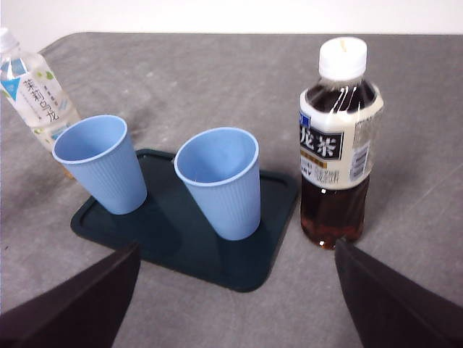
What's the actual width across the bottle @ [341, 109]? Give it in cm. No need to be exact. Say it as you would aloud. Five centimetres
